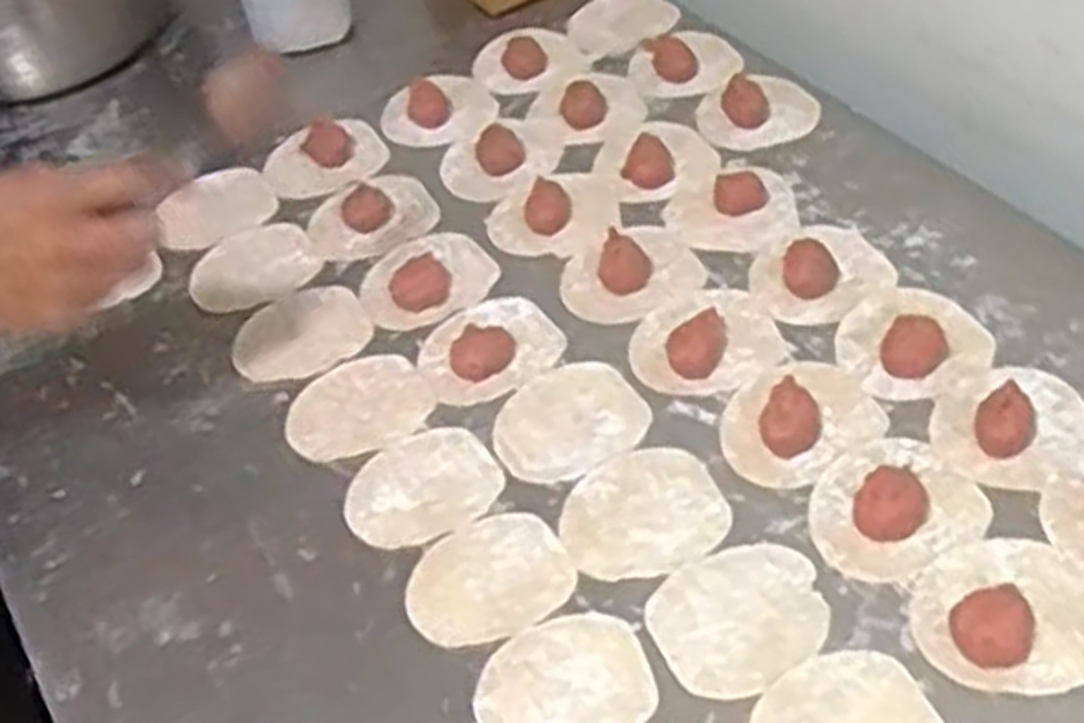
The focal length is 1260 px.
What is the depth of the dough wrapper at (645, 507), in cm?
65.1
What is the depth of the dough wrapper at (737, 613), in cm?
60.1
